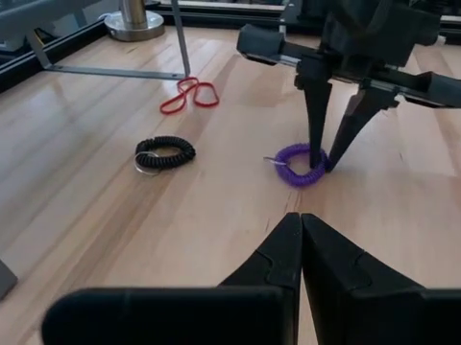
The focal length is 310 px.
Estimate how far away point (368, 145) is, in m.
0.309
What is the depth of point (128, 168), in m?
0.279
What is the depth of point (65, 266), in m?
0.203
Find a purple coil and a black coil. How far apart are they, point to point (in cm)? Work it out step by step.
Purple coil: pixel (300, 181), depth ≈ 26.3 cm
Black coil: pixel (160, 163), depth ≈ 27.2 cm
Difference in the image plane ≈ 12.2 cm
Depth difference = 27.2 - 26.3 = 0.9 cm
Straight-line distance = √(difference in the image plane² + depth difference²) = √(12.2² + 0.9²) = 12.2 cm
